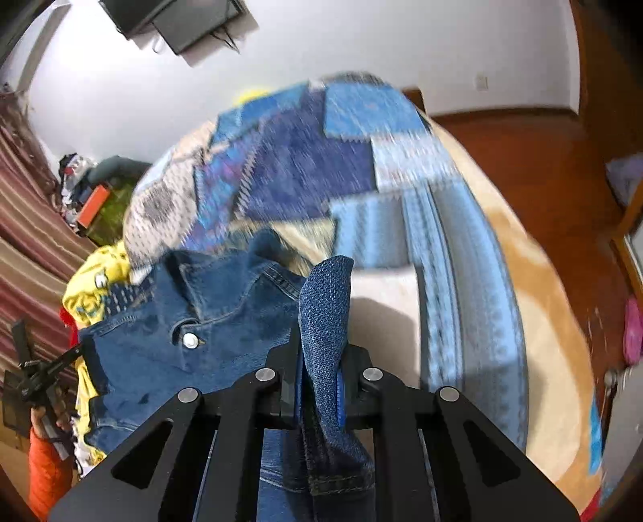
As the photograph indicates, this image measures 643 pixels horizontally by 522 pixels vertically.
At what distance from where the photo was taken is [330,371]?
0.315 ft

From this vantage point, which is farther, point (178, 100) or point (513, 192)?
point (178, 100)

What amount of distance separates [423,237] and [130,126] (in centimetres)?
178.9

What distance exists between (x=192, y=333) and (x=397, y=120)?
0.477 meters

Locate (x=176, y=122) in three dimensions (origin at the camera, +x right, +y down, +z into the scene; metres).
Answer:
(-0.822, -0.875, 1.135)

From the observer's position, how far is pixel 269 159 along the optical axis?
0.384 meters

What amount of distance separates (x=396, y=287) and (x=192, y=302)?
0.195 meters

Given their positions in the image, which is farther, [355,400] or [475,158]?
[475,158]

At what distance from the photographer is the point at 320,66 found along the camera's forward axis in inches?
36.89

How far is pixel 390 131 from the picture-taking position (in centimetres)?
38.1

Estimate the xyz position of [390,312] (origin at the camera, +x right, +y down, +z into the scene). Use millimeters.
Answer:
(65, 38, 200)

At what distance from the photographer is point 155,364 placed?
22.4 cm

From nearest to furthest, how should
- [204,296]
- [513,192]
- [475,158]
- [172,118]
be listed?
1. [204,296]
2. [513,192]
3. [475,158]
4. [172,118]

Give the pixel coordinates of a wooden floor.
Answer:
(523, 161)

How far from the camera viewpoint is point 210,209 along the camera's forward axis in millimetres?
424

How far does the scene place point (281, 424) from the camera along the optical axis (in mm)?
66

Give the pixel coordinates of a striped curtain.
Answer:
[28, 225]

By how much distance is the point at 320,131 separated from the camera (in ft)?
1.313

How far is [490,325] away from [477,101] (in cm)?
153.5
